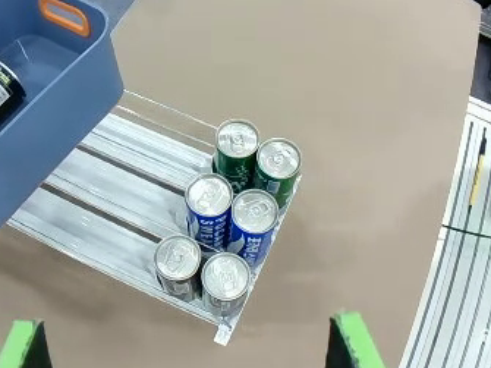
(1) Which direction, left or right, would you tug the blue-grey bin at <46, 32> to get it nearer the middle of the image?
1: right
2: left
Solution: 1
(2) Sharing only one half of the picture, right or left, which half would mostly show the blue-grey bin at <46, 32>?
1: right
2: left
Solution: 2
